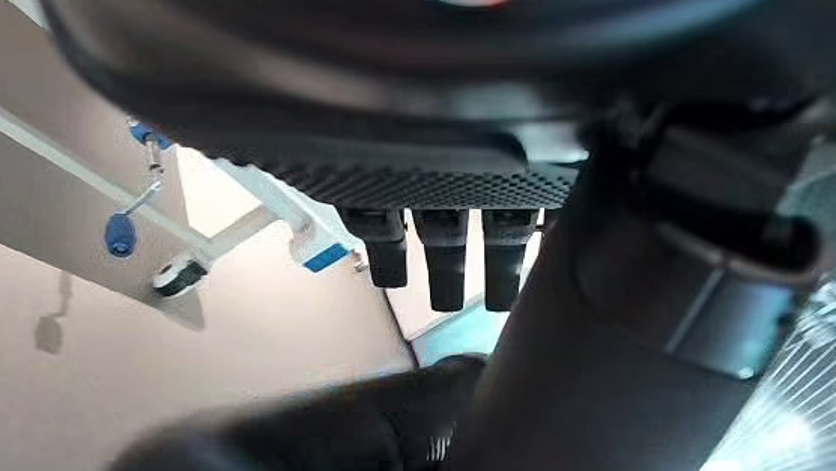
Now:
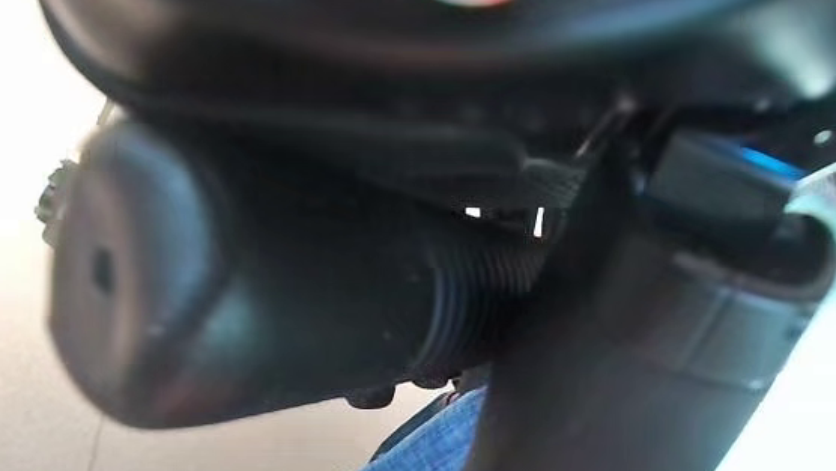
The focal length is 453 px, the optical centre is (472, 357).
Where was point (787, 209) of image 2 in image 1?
on the gripper
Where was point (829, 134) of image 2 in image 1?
on the gripper
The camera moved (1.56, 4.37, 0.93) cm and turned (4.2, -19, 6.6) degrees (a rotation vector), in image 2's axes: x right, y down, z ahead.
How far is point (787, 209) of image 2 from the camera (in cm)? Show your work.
In image 1: it moves with the camera, so can't triangulate
Estimated depth ≈ 5.8 cm
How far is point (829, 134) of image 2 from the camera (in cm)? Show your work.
In image 1: it moves with the camera, so can't triangulate
Estimated depth ≈ 6.0 cm
